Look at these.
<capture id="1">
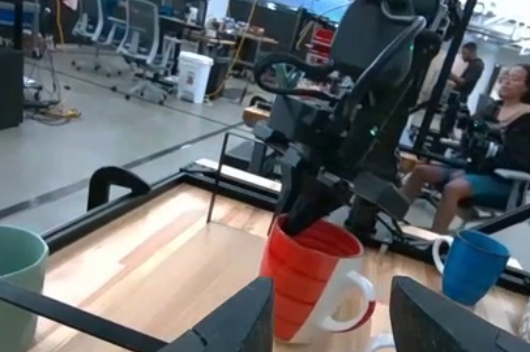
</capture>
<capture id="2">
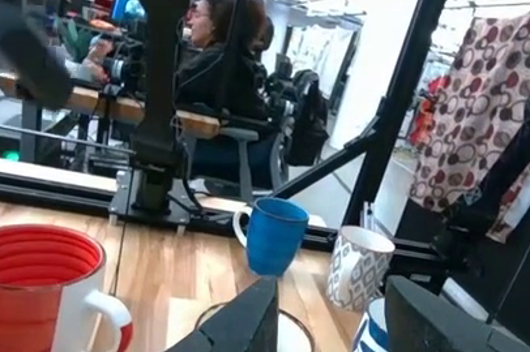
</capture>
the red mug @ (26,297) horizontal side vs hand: left
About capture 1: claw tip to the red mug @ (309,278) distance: 261 mm
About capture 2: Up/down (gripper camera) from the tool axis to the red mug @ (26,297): down
